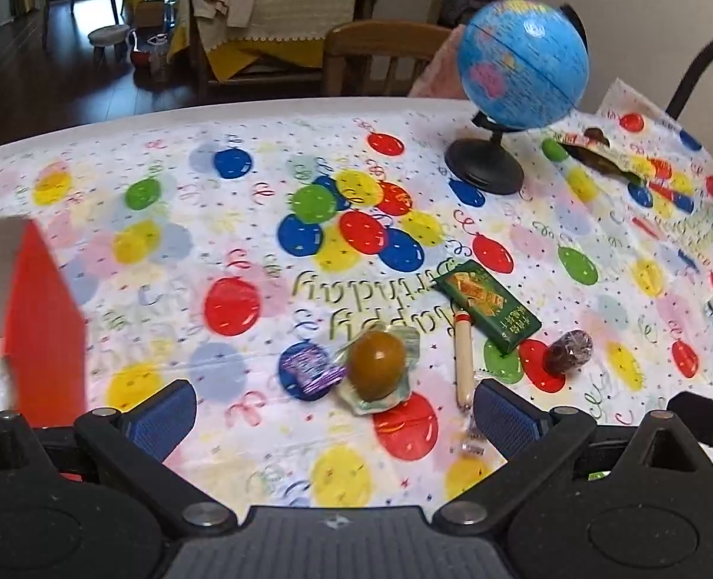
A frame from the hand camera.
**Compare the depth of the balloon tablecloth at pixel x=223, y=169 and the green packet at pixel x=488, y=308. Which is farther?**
The balloon tablecloth

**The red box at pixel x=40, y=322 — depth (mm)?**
Approximately 194mm

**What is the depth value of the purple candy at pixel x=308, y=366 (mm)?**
Approximately 294mm

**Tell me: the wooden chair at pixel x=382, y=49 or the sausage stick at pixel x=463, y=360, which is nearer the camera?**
The sausage stick

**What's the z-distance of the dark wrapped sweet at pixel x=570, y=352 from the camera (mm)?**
Approximately 305mm

